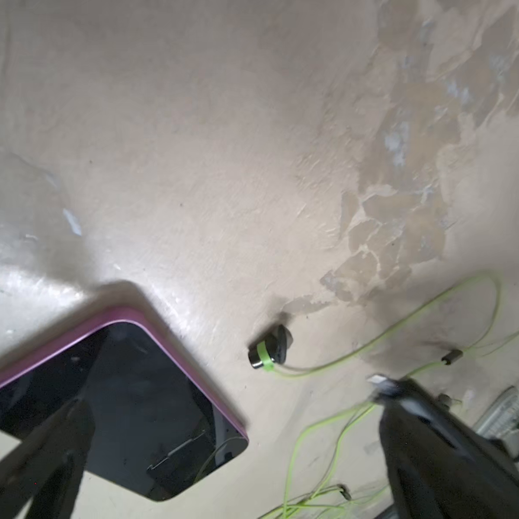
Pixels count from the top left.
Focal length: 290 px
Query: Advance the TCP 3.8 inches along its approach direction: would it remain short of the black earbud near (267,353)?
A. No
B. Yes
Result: A
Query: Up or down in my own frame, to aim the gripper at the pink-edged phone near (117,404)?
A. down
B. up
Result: A
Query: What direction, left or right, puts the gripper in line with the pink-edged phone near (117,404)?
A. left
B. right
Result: A
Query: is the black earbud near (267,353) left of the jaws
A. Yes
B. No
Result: B
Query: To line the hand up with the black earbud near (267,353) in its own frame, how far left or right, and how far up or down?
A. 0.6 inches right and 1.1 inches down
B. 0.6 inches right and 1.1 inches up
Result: A
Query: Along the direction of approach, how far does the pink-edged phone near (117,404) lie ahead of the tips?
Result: 1.2 inches
